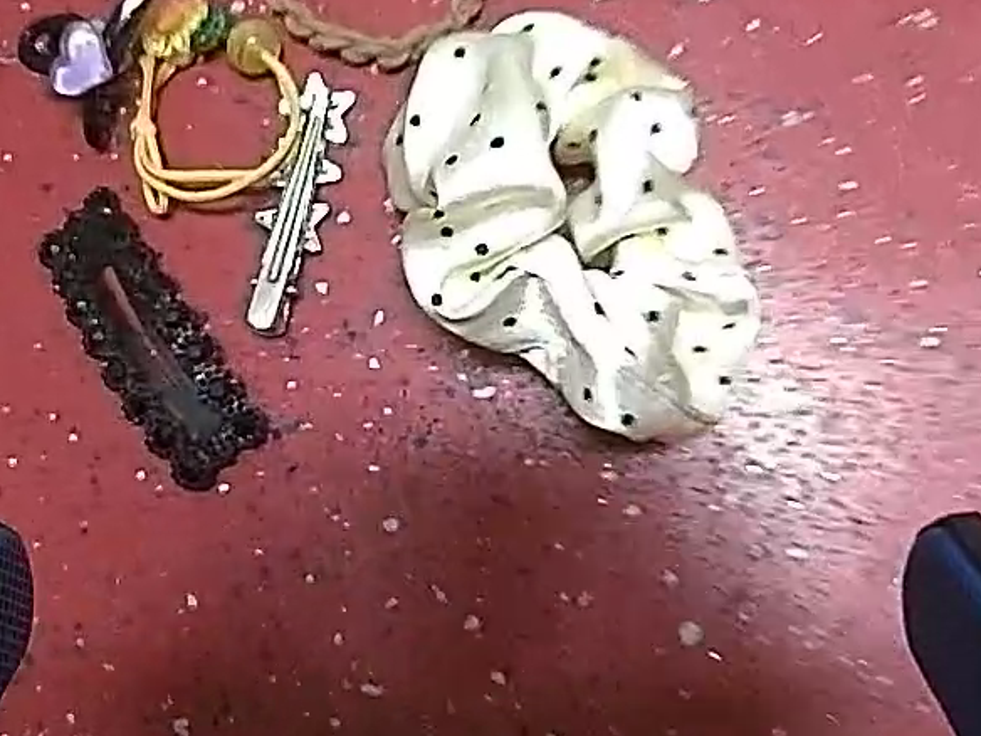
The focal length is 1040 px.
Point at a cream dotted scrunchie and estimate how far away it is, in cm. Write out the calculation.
Pixel: (570, 249)
Opposite edges: (496, 27), (630, 437)
Size in pixels = √((630 − 496)² + (437 − 27)²) = 431 px
True size ≈ 8.4 cm
Distance = focal length × true size ÷ size in pixels = 1040 × 8.4 ÷ 431 = 20.3 cm
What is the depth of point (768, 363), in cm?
22.4
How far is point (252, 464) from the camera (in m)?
0.238
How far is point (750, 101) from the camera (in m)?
0.238
